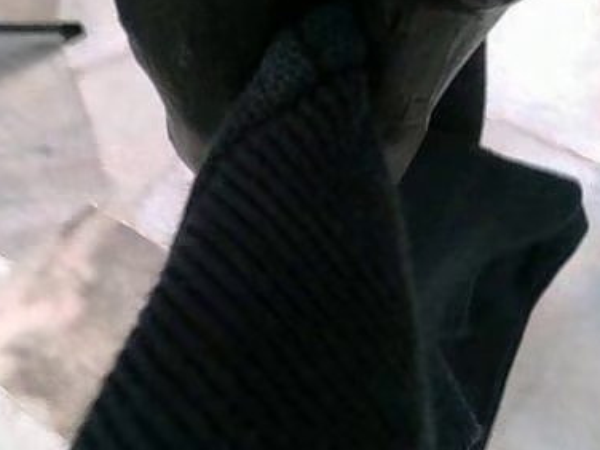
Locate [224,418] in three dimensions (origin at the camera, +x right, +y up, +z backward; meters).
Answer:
(-0.007, -0.018, -0.059)

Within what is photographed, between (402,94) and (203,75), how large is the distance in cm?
2.1

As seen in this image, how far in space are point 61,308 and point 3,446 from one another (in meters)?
0.217

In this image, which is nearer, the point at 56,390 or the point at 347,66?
the point at 347,66

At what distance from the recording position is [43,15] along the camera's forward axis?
90.0cm

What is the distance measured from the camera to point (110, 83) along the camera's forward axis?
2.825ft

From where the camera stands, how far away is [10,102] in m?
0.906

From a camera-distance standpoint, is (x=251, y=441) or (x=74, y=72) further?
(x=74, y=72)

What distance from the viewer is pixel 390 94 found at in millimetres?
67

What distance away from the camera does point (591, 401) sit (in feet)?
2.139

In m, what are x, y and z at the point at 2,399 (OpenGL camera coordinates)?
(-0.426, -0.250, -0.871)

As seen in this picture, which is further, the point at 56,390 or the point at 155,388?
the point at 56,390

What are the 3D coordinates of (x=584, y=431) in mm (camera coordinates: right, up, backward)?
(284, -207, -651)

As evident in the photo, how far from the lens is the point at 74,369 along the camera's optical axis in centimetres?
84.1

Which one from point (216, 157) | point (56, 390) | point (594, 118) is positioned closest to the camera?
point (216, 157)

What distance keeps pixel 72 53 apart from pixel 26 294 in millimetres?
350

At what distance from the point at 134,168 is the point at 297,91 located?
81.7 centimetres

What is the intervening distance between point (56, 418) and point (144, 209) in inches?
12.34

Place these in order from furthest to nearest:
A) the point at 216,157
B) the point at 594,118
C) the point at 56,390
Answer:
the point at 56,390
the point at 594,118
the point at 216,157

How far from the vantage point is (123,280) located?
83.1 centimetres

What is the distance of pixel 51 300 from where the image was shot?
86.1cm

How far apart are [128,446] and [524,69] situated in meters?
0.720

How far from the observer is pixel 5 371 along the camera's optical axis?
2.864 ft
